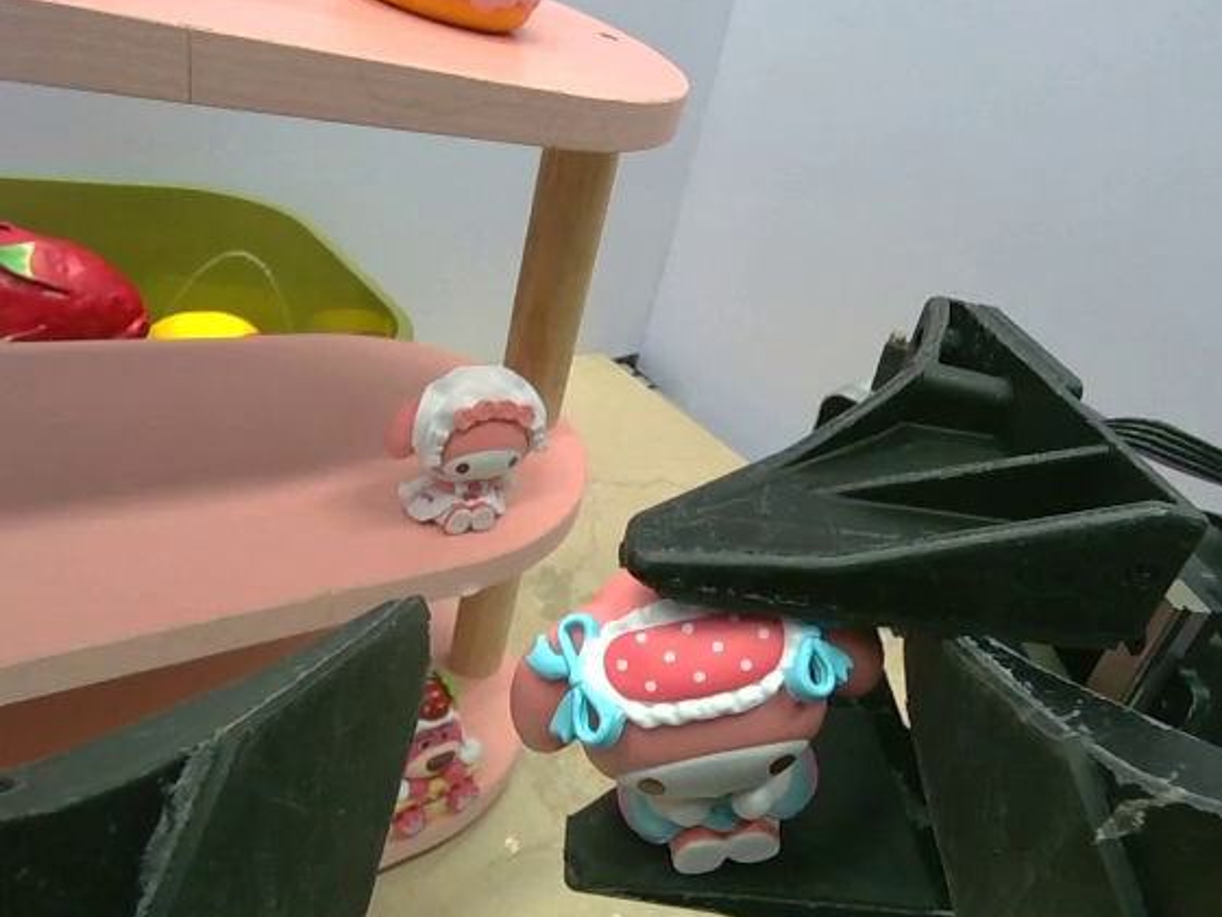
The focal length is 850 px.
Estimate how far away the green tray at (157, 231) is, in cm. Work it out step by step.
True size ≈ 8.4 cm
Opposite edges: (199, 311), (214, 192)
Apparent size = √((214 - 199)² + (311 - 192)²) = 120 px
Depth = focal length · true size / apparent size = 850 · 8.4 / 120 = 59.5 cm
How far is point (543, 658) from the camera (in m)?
0.126
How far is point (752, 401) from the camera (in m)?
0.898
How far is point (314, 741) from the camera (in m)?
0.106
